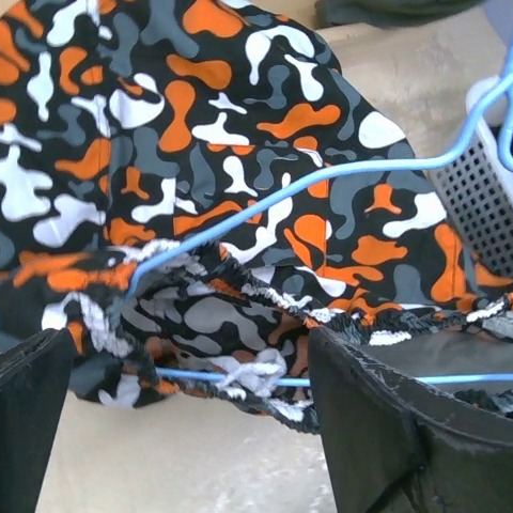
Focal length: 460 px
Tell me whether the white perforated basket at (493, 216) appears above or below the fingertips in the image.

above

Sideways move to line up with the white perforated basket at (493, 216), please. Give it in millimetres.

271 mm right

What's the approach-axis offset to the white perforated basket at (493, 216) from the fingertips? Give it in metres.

0.237 m

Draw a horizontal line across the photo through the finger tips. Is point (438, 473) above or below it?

below

